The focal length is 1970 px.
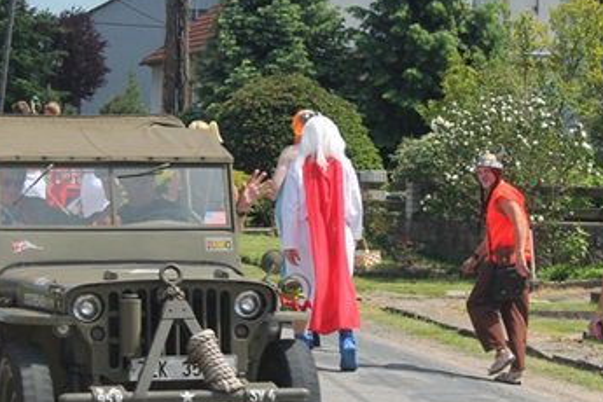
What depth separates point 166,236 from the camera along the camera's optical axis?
11084mm

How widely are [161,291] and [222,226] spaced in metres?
1.44

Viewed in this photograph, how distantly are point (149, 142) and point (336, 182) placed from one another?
4272mm

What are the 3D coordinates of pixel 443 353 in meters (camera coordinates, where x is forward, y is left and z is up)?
(17.47, -1.24, -1.35)

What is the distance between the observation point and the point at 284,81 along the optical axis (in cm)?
3101

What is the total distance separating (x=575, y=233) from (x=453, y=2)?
64.4 ft

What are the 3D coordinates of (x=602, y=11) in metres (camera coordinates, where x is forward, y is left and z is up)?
(36.76, -5.53, 3.49)

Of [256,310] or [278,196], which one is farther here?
[278,196]

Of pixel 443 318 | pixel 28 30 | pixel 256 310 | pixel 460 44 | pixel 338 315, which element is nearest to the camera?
pixel 256 310

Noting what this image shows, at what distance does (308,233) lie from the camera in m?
15.7

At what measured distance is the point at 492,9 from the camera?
4543cm

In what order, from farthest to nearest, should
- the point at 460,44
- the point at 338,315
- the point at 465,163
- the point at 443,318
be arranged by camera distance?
1. the point at 460,44
2. the point at 465,163
3. the point at 443,318
4. the point at 338,315

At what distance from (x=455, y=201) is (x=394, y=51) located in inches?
745

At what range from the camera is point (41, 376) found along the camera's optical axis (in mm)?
9721

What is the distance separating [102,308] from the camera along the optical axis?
9848 millimetres

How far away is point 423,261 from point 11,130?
15.2m

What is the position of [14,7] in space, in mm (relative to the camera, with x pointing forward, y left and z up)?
(62685, 9147, 6173)

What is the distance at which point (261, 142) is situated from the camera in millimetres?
30157

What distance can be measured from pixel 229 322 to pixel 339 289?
5.45m

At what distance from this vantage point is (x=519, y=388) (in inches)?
598

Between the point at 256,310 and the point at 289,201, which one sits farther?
the point at 289,201

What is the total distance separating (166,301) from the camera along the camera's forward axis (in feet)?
32.3

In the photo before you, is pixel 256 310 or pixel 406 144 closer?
pixel 256 310
